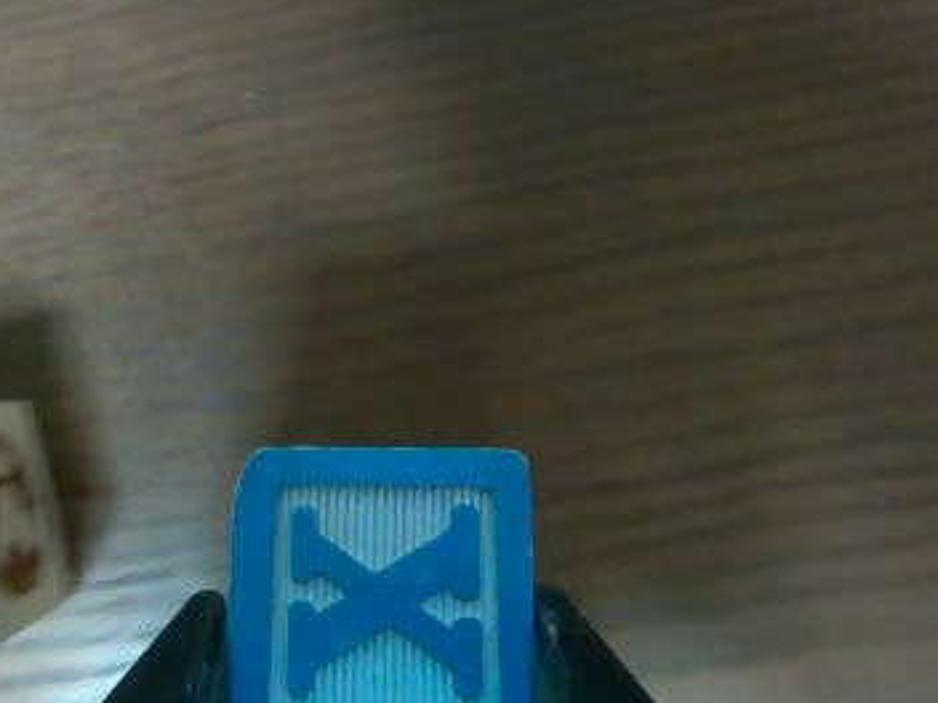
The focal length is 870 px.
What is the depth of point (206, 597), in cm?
9.0
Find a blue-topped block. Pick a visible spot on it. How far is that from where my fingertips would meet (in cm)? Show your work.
Where the fingertips would meet: pixel (363, 667), depth: about 9.5 cm
Blue-topped block: pixel (382, 531), depth: about 8.7 cm
Ahead = object depth - fingertip depth = 8.7 - 9.5 = -0.8 cm
Right of the fingertips: about 0.2 cm
Down from the fingertips: about -1.7 cm
Total distance = sqrt(ahead^2 + right^2 + down^2) = sqrt((-0.8)^2 + 0.2^2 + (-1.7)^2) = 1.9 cm
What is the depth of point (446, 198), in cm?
12.7
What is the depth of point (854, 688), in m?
0.12
